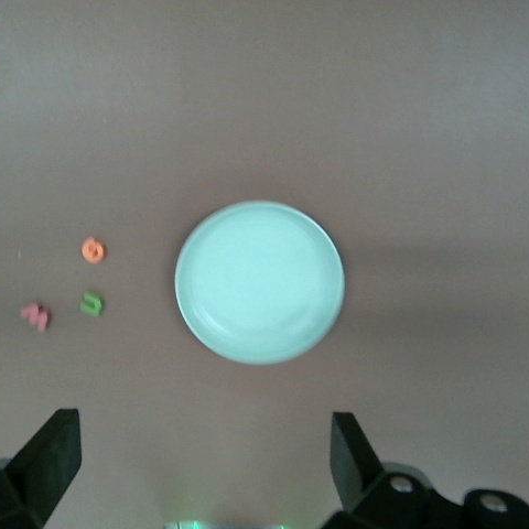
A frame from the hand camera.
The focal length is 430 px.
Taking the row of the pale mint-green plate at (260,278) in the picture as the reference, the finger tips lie below it.
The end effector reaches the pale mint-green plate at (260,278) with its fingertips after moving 43mm to the right, 3mm up and 361mm forward.
